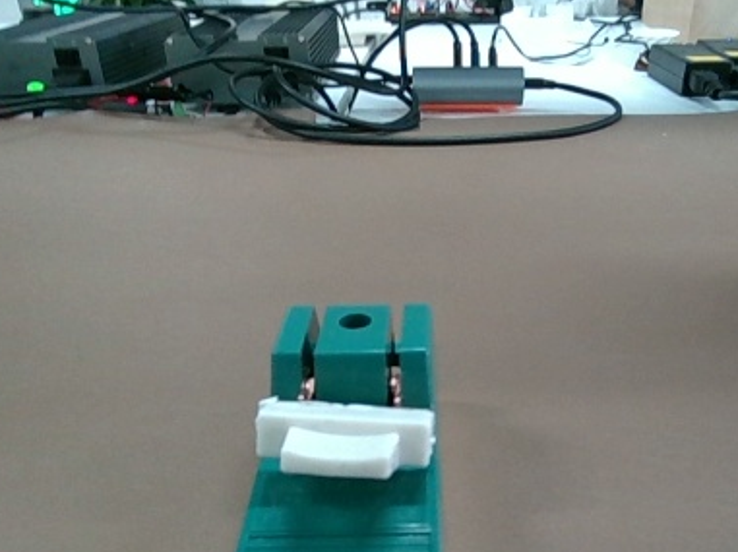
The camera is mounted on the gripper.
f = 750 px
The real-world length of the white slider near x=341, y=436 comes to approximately 3.9 cm.
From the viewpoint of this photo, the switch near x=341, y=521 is 16.2 cm away.
